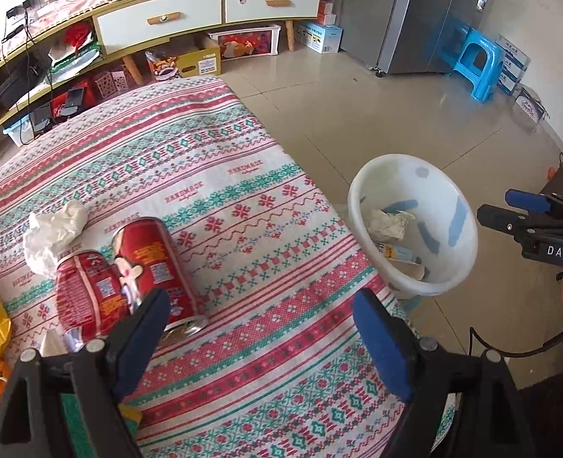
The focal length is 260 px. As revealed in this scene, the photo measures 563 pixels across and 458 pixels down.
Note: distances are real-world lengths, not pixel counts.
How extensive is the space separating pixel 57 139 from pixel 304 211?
372mm

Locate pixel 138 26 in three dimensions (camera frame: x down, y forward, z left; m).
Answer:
(-0.721, 0.607, 0.490)

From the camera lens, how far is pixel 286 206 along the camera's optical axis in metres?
0.25

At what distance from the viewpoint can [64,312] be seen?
0.14 m

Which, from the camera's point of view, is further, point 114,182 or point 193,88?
point 193,88

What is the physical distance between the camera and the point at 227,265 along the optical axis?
21.2 centimetres

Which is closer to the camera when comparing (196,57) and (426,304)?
(426,304)

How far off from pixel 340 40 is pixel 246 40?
54.2 cm

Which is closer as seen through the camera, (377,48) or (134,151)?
(134,151)

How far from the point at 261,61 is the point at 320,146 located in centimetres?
60.9

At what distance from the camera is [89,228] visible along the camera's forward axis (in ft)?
0.69

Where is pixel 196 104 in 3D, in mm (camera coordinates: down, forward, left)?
(-172, 318, 115)

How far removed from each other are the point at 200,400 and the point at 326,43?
1.47 m

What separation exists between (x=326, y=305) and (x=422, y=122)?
3.422ft

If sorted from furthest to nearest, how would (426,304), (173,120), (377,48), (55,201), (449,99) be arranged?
(449,99) → (377,48) → (426,304) → (173,120) → (55,201)

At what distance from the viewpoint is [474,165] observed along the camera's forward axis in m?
0.85

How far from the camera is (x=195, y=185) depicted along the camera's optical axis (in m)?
0.25

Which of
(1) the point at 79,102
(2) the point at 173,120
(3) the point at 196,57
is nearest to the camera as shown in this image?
(2) the point at 173,120

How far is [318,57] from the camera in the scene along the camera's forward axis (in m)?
1.11

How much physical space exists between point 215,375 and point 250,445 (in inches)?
2.48

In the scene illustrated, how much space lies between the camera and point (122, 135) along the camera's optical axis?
0.27 metres

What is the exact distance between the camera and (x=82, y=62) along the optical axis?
0.56 meters

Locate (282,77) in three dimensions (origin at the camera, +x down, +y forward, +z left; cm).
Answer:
(-62.1, 94.9, -1.6)
